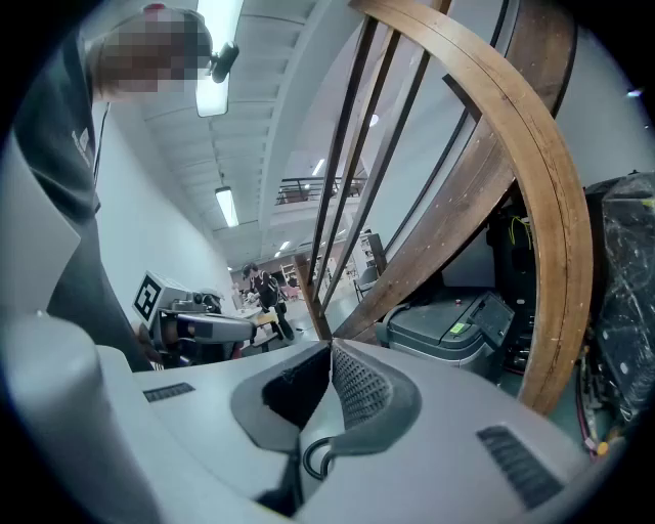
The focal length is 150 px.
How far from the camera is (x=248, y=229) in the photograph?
3807mm

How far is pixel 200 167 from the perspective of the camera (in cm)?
139.7

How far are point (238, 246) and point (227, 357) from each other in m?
4.702

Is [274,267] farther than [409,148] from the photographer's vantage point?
Yes

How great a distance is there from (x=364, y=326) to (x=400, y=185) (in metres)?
2.091

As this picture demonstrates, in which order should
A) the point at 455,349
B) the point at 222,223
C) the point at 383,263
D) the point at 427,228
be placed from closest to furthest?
1. the point at 455,349
2. the point at 427,228
3. the point at 383,263
4. the point at 222,223

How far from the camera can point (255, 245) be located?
436.7 centimetres

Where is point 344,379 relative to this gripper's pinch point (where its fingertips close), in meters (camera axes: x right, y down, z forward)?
(0.017, 0.024, -0.018)

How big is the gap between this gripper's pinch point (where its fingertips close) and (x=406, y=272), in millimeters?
770

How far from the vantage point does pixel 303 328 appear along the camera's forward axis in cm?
311.9

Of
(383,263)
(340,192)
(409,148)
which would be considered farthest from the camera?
(383,263)

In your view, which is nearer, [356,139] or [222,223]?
[356,139]

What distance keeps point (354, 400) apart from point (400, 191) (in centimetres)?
262.2

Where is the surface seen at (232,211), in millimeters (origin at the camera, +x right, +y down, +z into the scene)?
(-1573, -855, 2202)

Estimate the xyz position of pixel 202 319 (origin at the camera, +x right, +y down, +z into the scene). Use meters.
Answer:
(-0.163, 0.071, 0.158)

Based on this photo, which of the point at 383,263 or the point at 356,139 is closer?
the point at 356,139

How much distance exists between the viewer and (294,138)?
1497 mm

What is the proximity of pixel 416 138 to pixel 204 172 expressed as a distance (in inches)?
113.65

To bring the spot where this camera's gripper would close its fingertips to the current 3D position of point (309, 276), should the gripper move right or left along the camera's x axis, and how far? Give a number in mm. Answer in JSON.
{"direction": "left", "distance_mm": 241}

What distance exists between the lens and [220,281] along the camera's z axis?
2.688m

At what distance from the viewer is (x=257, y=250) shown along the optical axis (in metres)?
4.526

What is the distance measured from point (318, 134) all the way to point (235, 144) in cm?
165.6

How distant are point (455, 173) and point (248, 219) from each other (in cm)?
412.2

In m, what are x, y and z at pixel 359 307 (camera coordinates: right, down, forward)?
(0.252, 0.367, 1.263)

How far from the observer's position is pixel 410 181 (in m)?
1.930

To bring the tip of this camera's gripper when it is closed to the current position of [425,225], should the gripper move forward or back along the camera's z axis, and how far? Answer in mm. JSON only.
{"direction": "forward", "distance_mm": 495}

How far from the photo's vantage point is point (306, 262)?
2035 millimetres
